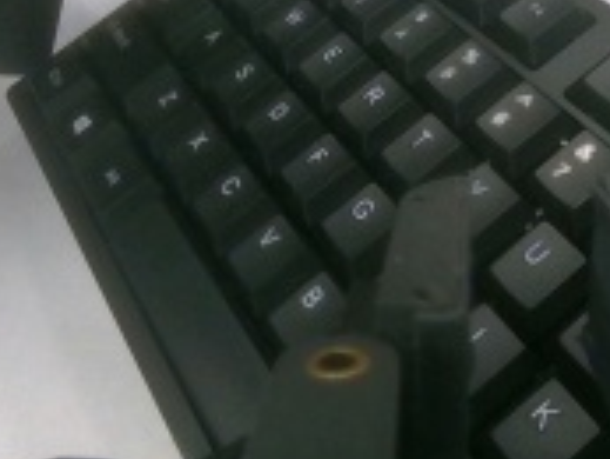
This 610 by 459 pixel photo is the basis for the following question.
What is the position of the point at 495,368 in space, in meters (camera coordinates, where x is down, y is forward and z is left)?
(0.023, 0.126, -0.032)

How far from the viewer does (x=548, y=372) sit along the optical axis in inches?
4.98

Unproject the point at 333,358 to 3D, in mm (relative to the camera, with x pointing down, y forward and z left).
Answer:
(12, 73, -3)

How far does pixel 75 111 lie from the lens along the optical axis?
214mm

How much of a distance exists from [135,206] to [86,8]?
11.1cm

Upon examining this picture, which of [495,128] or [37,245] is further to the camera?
[37,245]

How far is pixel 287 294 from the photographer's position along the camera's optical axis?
0.156 meters

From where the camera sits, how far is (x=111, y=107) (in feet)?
0.688

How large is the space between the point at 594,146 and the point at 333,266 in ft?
0.187

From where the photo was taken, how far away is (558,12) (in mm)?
158

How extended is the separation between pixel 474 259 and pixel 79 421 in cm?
9.8

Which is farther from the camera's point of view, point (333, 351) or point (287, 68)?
point (287, 68)

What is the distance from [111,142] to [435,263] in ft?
0.452

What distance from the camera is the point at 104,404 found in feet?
0.604

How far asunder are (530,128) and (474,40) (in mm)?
32

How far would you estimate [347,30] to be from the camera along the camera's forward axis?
0.189 meters

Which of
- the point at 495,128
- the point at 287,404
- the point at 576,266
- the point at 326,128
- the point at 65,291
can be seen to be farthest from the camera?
the point at 65,291

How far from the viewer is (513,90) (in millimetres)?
157

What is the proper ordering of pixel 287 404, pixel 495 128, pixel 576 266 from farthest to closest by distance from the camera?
1. pixel 495 128
2. pixel 576 266
3. pixel 287 404

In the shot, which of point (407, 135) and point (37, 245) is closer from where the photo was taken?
point (407, 135)

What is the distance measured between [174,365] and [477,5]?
0.331 ft

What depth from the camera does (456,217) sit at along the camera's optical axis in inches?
3.58

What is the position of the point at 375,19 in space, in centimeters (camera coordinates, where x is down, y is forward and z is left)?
(-5.0, 18.2, -1.7)
